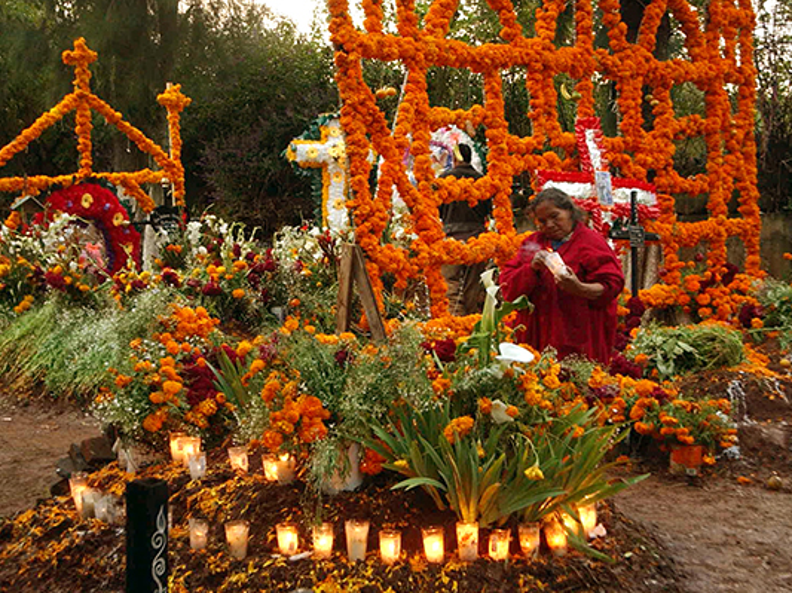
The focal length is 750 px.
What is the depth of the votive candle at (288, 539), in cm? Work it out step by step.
Edges: (287, 522), (287, 555)
Real size ≈ 12.5 cm
Size in pixels = 555 − 522 = 33 px
Distance = focal length × real size / size in pixels = 750 × 12.5 / 33 = 284.1 cm
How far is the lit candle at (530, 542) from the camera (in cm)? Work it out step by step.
Edges: (529, 523), (530, 557)
Real size ≈ 12.6 cm
Size in pixels = √((530 − 529)² + (557 − 523)²) = 34 px
Distance = focal length × real size / size in pixels = 750 × 12.6 / 34 = 277.9 cm
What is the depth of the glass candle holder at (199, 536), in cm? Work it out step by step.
Edges: (198, 518), (198, 550)
Real size ≈ 12.5 cm
Size in pixels = 550 − 518 = 32 px
Distance = focal length × real size / size in pixels = 750 × 12.5 / 32 = 293.0 cm
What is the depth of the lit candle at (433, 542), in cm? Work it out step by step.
Edges: (432, 527), (433, 562)
Real size ≈ 13.0 cm
Size in pixels = √((433 − 432)² + (562 − 527)²) = 35 px
Distance = focal length × real size / size in pixels = 750 × 13.0 / 35 = 278.6 cm
